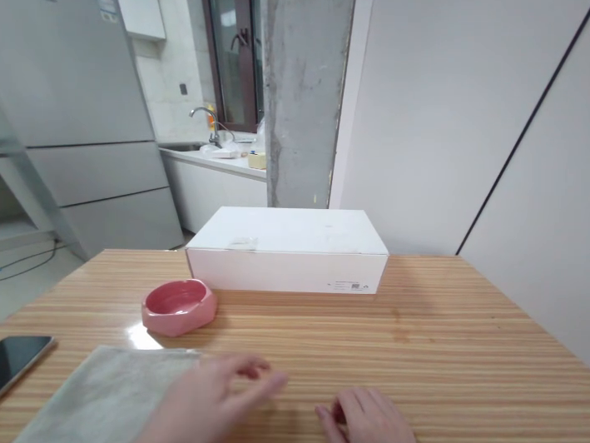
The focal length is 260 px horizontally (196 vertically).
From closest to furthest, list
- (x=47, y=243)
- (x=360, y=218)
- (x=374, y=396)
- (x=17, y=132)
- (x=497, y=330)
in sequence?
(x=374, y=396)
(x=497, y=330)
(x=360, y=218)
(x=17, y=132)
(x=47, y=243)

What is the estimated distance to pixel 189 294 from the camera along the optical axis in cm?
45.2

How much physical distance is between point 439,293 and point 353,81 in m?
0.657

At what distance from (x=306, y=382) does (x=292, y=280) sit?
0.196 meters

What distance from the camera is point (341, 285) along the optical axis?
47.8 centimetres

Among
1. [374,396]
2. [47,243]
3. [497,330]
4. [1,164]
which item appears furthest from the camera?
[47,243]

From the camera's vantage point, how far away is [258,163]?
1.110 meters

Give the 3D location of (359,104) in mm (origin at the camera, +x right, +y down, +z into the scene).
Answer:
(158, -380, 643)

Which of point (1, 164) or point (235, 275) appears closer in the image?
point (235, 275)

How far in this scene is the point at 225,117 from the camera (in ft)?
6.771

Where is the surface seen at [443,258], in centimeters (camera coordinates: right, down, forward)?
(34.4, 11.4, 59.8)

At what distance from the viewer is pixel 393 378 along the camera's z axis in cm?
33.2

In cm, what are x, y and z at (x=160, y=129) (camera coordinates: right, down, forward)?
(-129.7, -117.2, 254.5)

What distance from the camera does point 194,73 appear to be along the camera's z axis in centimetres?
187.9

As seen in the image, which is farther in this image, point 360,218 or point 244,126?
point 244,126

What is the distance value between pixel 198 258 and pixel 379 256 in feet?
1.017

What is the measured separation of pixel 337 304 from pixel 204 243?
0.277m

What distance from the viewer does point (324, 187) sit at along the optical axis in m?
0.753

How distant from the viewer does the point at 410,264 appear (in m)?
0.575

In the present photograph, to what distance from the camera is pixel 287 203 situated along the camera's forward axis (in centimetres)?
89.3

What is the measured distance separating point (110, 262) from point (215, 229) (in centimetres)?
27.3

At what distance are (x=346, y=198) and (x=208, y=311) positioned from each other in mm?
551
